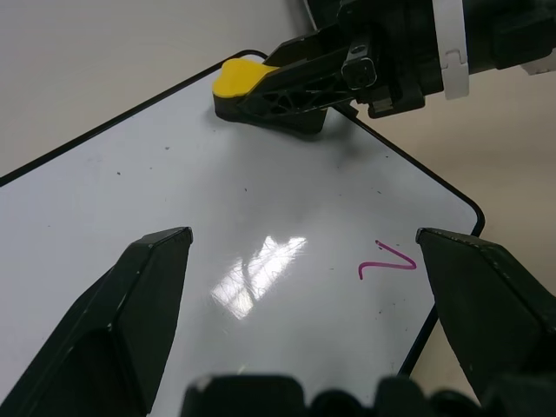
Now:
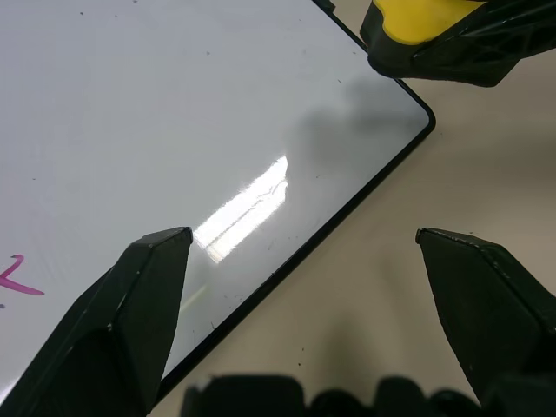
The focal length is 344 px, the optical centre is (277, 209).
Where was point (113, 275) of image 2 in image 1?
on the gripper
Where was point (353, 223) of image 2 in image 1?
[423, 372]
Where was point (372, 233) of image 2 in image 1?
[446, 381]
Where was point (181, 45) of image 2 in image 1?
[210, 195]
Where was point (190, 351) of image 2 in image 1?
out of view
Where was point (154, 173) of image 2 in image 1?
[207, 358]
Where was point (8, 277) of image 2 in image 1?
out of view
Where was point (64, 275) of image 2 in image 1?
out of view
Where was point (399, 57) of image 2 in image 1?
moved
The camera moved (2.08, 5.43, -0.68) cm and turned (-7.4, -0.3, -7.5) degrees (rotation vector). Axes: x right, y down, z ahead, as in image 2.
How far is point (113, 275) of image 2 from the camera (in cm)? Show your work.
In image 1: it moves with the camera, so can't triangulate
Depth ≈ 6.8 cm
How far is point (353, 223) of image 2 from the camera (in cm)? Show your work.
In image 1: (423, 372)
Lens distortion: small
Corrected for the turn = (423, 372) rotated by (7.4, 0.3, 7.5) degrees = (399, 337)
Shift in y = 337 - 223 = 114 px
Pixels from centre = 337 - 209 = 128 px
Depth = (focal length * move down - pixels from centre * move ahead) / shift = (344 * 5.43 - 128 * (-0.68)) / 114 = (1867.92 - (-87.04)) / 114 = 1954.96 / 114 = 17.1 cm
